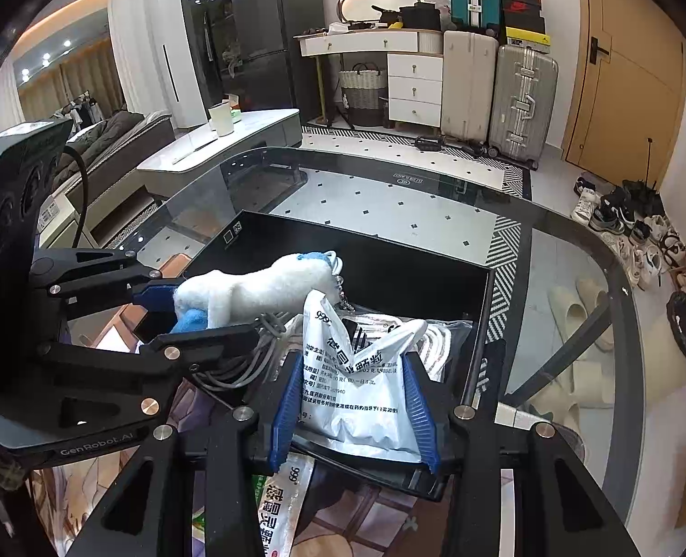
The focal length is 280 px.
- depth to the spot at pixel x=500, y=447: 59 millimetres.
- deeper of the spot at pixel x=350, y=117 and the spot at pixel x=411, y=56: The spot at pixel x=350, y=117.
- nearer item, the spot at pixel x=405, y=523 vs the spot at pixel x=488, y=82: The spot at pixel x=405, y=523.
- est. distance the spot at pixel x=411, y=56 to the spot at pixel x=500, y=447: 1784 millimetres.
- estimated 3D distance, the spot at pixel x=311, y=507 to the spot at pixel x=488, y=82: 1727 millimetres.
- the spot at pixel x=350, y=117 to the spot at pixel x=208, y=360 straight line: 2066 millimetres.
